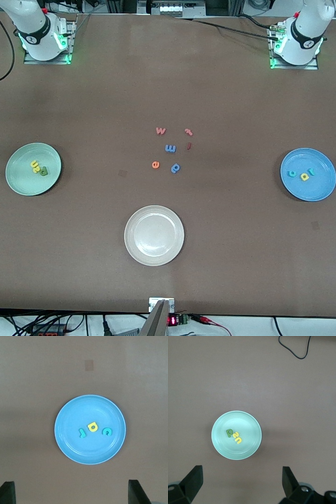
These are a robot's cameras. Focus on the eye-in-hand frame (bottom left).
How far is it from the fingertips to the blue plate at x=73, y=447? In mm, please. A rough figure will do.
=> 394
